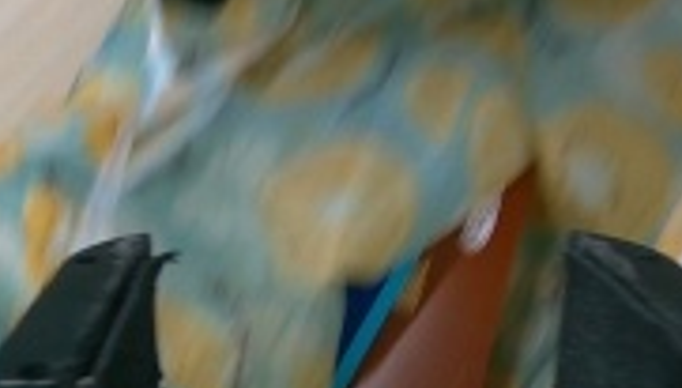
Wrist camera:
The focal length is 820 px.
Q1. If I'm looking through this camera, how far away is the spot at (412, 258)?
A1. About 26.6 cm.

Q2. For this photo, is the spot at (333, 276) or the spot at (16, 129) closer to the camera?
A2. The spot at (333, 276).

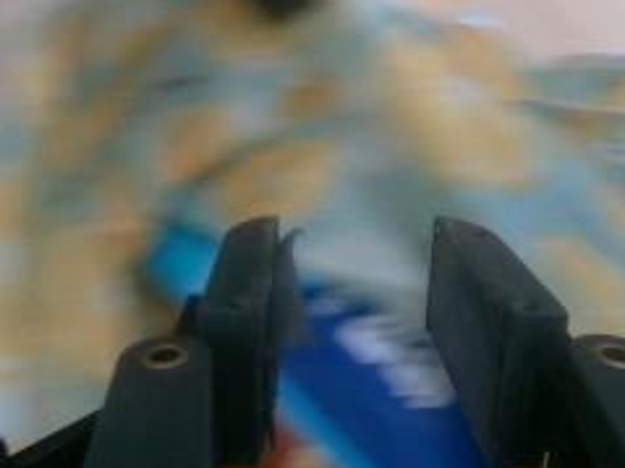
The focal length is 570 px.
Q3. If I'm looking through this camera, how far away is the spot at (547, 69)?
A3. About 27.1 cm.

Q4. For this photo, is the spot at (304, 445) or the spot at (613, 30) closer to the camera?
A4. The spot at (304, 445).

